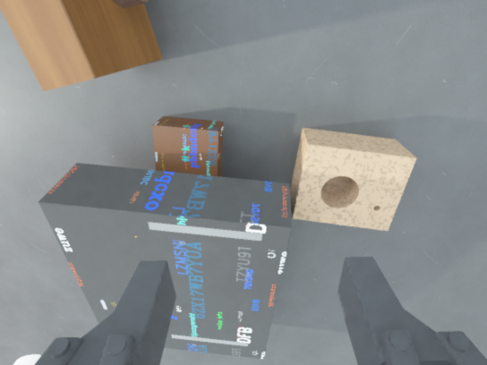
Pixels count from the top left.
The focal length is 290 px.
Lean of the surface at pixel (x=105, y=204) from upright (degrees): 12
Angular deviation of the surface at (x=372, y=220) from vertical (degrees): 90
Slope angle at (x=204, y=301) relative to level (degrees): 10
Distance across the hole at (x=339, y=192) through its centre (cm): 2.3
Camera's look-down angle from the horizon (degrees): 61
